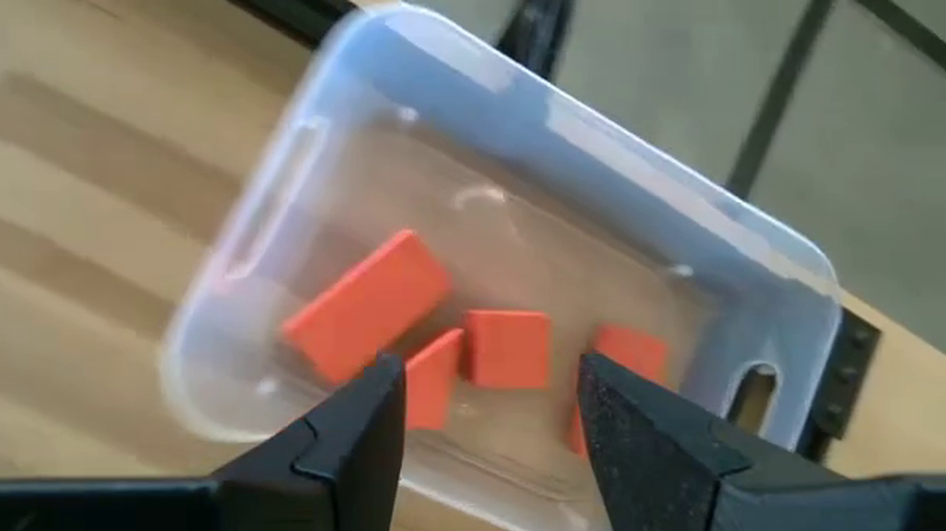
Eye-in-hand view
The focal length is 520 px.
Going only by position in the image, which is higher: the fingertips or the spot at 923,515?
The fingertips are higher in the image.

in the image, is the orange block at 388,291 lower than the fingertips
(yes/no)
No.

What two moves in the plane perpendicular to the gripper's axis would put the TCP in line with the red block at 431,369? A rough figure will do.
Move 0.02 meters to the left and 0.05 meters down.

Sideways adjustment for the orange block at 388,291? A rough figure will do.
That's 0.03 meters to the left.

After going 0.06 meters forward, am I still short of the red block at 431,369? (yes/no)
yes

